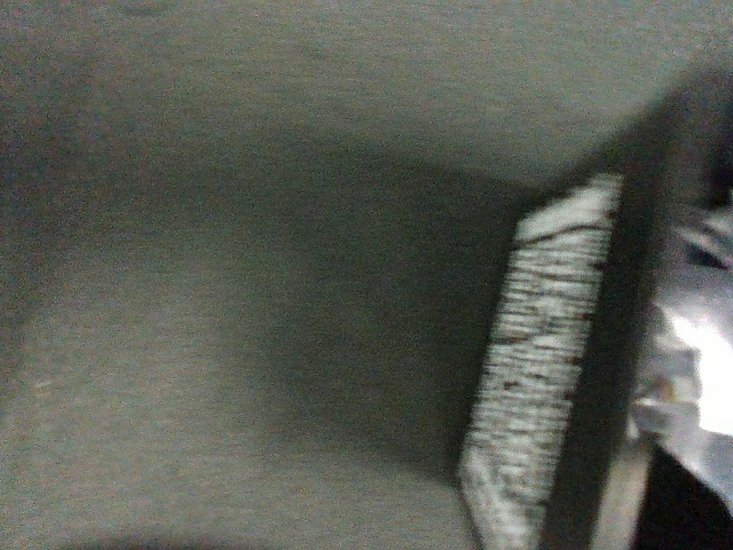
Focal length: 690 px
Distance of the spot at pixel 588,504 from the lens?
The camera is 9.4cm from the spot at pixel 588,504.
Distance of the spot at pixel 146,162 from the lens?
The camera is 21.5cm from the spot at pixel 146,162.
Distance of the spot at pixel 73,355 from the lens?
The camera is 21.6cm from the spot at pixel 73,355.
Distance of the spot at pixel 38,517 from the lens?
The camera is 21.7cm from the spot at pixel 38,517.
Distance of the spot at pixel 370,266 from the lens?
The camera is 21.4cm from the spot at pixel 370,266.
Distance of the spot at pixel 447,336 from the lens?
The camera is 21.4cm from the spot at pixel 447,336.
